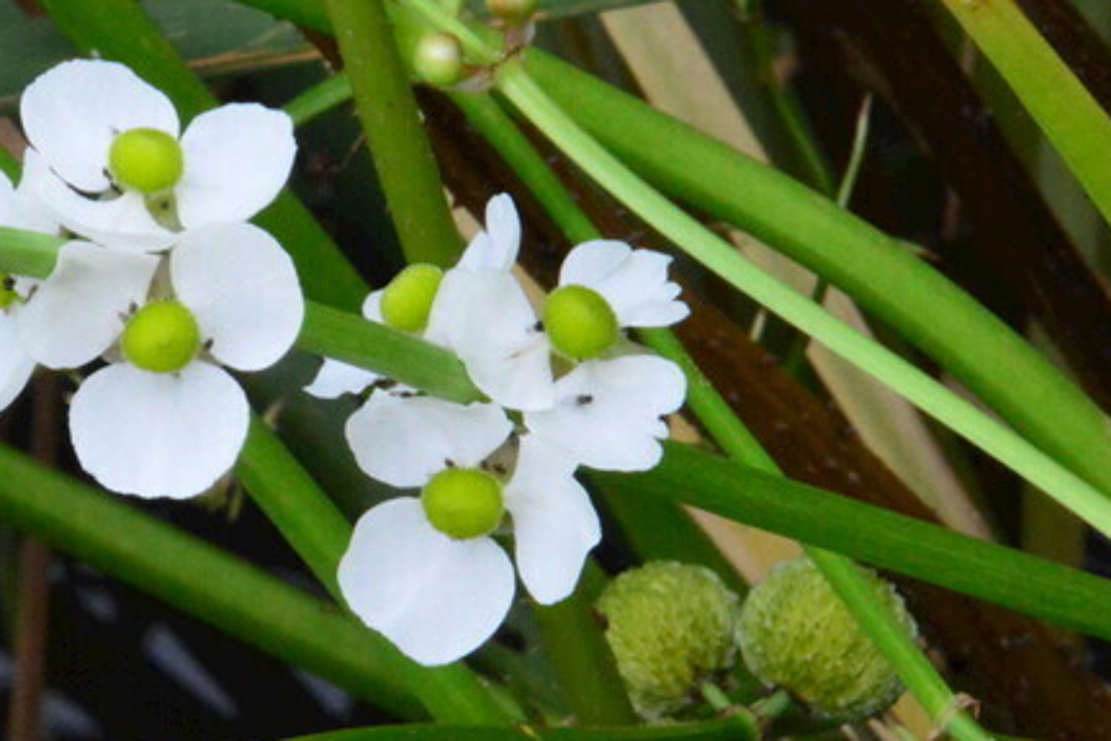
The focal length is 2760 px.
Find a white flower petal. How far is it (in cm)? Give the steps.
Pixel: (158, 428)
Endpoints: (70, 430), (250, 423)
Apparent size = sqrt((250 - 70)^2 + (430 - 423)^2) = 180 px
Physical size ≈ 1.5 cm
Depth = focal length * physical size / apparent size = 2760 * 1.5 / 180 = 23.0 cm
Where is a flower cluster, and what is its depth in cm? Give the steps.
Pixel: (500, 436)
Endpoints: (394, 641), (600, 243)
Apparent size = sqrt((600 - 394)^2 + (641 - 243)^2) = 448 px
Physical size ≈ 4.0 cm
Depth = focal length * physical size / apparent size = 2760 * 4.0 / 448 = 24.6 cm
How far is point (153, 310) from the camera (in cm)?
22.4
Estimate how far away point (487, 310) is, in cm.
23.4
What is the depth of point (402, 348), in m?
0.23
